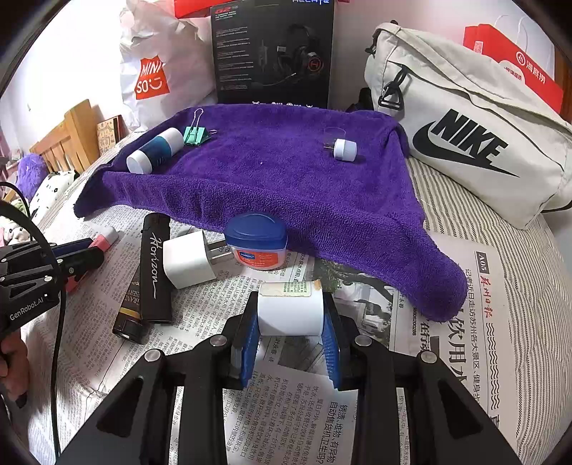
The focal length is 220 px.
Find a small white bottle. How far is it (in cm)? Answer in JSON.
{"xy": [290, 314], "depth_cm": 9.9}
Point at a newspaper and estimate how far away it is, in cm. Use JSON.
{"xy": [296, 411], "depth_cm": 8.6}
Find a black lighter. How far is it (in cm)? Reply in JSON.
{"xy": [154, 272], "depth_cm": 11.7}
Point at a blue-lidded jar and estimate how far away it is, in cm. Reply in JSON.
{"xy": [257, 239], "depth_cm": 11.5}
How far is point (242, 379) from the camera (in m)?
0.064
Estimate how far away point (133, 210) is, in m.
0.182
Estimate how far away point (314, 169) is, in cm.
20.9
